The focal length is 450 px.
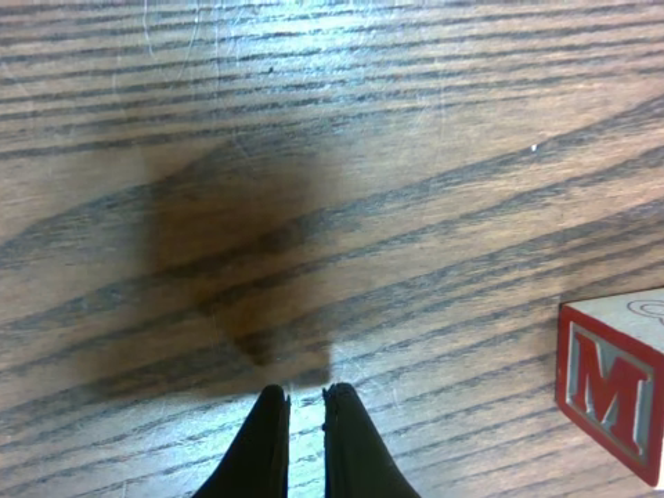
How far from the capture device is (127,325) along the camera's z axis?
0.306ft

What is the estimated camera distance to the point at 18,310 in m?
0.088

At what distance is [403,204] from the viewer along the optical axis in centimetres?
9.9

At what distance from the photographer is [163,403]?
0.099m

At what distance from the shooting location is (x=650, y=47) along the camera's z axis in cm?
10.1

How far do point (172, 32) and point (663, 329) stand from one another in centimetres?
11.3

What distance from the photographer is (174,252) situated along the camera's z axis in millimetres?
92

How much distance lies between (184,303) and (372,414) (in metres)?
0.053

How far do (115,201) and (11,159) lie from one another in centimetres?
2.0

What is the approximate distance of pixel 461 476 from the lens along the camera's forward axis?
0.120 metres

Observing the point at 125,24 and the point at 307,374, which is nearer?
the point at 125,24

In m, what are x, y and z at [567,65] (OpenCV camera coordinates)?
(0.050, -0.039, 0.098)

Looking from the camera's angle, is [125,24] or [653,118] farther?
[653,118]

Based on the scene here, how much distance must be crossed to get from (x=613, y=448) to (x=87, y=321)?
4.57 inches

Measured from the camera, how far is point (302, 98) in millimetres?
89

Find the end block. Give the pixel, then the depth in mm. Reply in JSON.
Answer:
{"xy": [652, 388], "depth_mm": 89}

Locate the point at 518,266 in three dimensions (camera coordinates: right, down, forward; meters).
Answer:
(0.043, 0.004, 0.108)
